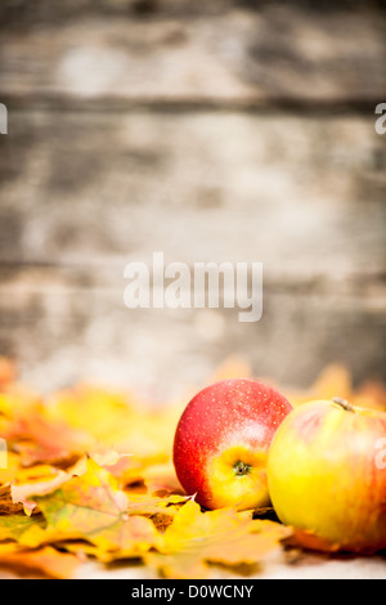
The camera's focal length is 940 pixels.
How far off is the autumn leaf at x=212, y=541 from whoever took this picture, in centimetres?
~53.9cm

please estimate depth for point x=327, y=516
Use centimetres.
~53.1cm

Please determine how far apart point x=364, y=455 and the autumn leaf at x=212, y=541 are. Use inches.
~3.9in

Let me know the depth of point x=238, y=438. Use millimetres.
~607mm

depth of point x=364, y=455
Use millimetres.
~531mm

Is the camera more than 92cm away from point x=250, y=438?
no

